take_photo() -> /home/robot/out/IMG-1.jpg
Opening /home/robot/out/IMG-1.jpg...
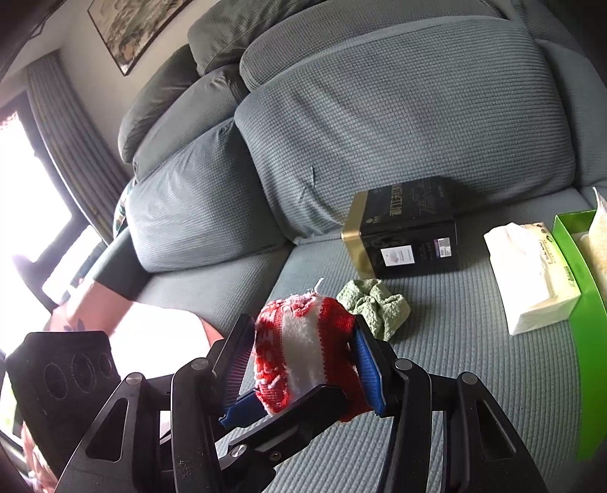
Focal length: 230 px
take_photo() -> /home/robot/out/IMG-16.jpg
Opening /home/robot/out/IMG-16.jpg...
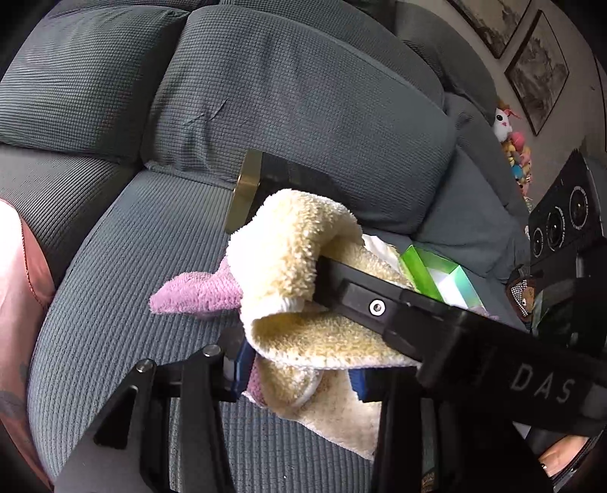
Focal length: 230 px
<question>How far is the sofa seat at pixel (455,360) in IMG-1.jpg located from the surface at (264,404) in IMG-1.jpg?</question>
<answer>200 millimeters</answer>
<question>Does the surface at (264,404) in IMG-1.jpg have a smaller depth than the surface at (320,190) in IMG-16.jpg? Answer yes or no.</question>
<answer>Yes</answer>
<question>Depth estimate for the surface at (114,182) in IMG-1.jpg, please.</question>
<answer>1010 millimeters</answer>
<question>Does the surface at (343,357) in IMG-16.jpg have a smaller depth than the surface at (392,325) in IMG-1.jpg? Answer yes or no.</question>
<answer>Yes</answer>
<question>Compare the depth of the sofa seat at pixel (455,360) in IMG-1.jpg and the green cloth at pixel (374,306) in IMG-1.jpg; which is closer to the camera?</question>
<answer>The sofa seat</answer>
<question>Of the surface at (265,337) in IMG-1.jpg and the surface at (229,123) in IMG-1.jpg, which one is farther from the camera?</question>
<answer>The surface at (229,123) in IMG-1.jpg</answer>
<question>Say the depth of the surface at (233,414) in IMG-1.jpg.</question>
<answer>106 millimeters</answer>
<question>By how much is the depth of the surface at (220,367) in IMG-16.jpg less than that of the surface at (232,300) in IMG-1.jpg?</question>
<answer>372 millimeters</answer>
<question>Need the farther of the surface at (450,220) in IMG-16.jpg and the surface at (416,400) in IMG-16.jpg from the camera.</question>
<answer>The surface at (450,220) in IMG-16.jpg</answer>
